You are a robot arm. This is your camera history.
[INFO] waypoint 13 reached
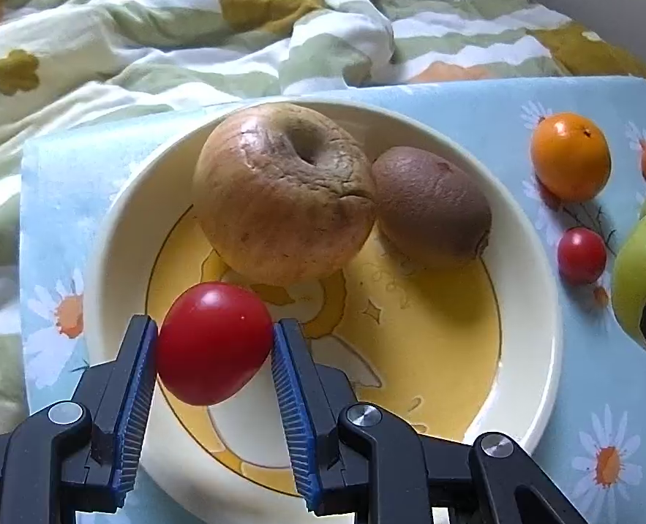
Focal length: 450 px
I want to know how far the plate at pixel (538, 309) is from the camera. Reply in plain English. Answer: Its depth is about 19.2cm.
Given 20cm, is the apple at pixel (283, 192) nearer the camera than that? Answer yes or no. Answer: Yes
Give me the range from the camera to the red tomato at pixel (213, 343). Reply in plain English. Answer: The camera is 11.0cm from the red tomato at pixel (213, 343).
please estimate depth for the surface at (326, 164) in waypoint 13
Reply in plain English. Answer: That's 16.1cm.
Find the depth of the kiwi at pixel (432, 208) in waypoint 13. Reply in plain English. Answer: That's 19.2cm.
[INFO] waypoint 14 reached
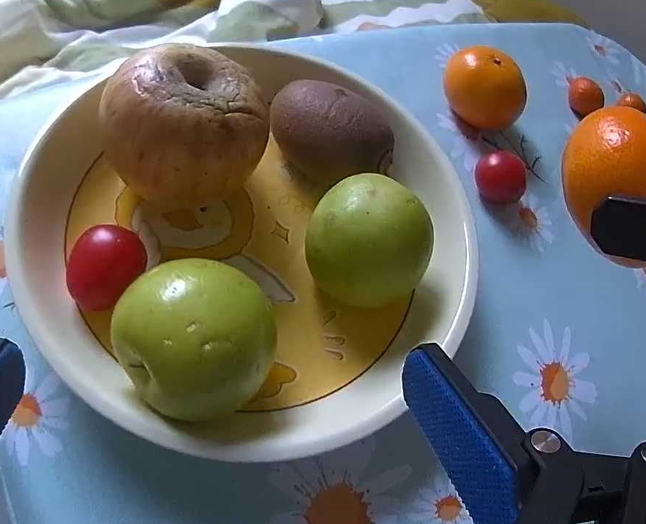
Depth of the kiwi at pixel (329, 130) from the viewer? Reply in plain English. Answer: Approximately 19.8cm.
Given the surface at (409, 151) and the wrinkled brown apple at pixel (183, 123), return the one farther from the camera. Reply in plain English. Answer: The surface at (409, 151) is deeper.
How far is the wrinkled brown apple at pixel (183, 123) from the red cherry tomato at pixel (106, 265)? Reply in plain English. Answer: That's roughly 6.0cm.
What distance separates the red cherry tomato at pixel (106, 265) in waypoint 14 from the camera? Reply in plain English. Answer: 15.2cm or so.
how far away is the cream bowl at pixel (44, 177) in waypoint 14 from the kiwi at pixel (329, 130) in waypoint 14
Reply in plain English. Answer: Straight line: 12.8cm.
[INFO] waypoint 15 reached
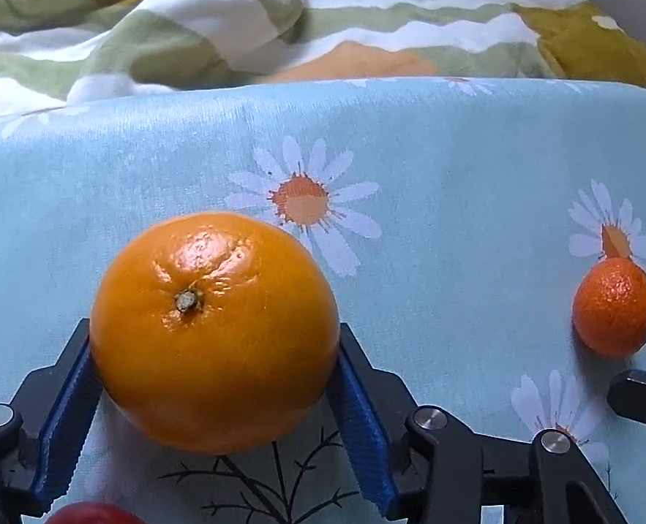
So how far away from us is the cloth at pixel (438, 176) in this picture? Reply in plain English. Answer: It's roughly 17.0cm from the lens.
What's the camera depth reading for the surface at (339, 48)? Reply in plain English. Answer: Roughly 41.8cm from the viewpoint.
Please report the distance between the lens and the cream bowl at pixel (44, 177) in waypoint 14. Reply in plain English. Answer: Around 16.2cm.
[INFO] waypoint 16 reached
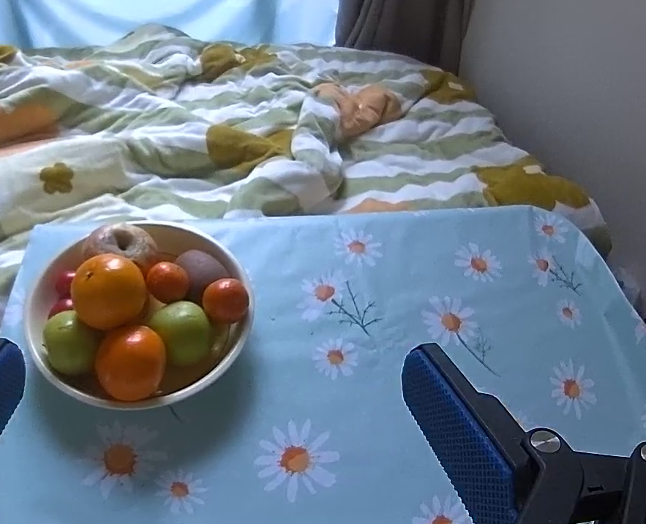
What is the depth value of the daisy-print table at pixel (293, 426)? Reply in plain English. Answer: Looks like 34.5cm.
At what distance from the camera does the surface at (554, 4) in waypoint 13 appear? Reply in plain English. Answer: 94.7cm.
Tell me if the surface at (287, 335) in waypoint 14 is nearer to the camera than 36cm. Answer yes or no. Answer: Yes
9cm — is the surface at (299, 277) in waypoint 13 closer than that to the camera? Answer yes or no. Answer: No
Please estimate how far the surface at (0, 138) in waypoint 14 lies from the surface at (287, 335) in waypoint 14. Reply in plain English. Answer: That's roughly 18.8cm.
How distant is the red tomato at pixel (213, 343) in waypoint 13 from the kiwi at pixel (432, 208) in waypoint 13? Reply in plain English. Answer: Around 11.9cm, point to point.
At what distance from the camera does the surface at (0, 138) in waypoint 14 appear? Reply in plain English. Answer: The depth is 19.4cm.
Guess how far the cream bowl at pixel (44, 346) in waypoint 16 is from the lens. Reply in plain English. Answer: Estimated at 31.3cm.
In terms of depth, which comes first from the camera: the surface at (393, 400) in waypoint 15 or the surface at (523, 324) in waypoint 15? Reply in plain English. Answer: Pretty sure it's the surface at (393, 400) in waypoint 15.
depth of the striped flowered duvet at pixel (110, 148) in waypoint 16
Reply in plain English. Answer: It's about 76.5cm away.
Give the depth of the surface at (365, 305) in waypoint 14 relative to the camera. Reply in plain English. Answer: Roughly 18.0cm from the viewpoint.
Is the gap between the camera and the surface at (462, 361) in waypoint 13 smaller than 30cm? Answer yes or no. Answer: Yes
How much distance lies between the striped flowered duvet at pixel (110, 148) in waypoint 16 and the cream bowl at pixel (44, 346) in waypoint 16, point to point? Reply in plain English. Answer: 56.5cm or so.
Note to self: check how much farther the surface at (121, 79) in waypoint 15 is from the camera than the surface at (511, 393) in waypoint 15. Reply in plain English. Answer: The gap is 14.7cm.
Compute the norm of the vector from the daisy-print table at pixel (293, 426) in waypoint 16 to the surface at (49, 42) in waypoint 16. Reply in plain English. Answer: Around 159.6cm.
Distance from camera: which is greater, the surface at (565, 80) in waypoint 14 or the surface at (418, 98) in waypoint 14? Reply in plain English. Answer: The surface at (565, 80) in waypoint 14, I'd say.
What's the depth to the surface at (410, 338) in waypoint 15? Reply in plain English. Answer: The surface at (410, 338) in waypoint 15 sits about 14.2cm away.
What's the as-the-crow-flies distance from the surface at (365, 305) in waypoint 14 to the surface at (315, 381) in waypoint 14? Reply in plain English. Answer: Roughly 3.6cm in a straight line.
